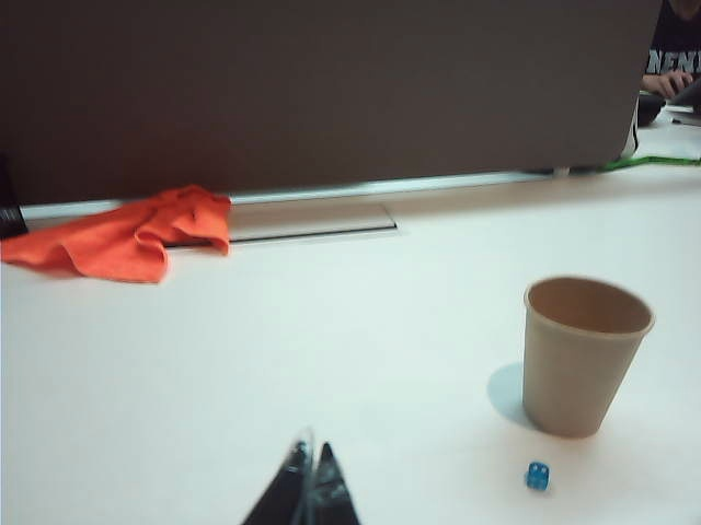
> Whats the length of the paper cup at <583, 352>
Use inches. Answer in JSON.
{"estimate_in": 4.3}
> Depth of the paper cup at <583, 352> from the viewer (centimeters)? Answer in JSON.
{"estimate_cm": 29.6}
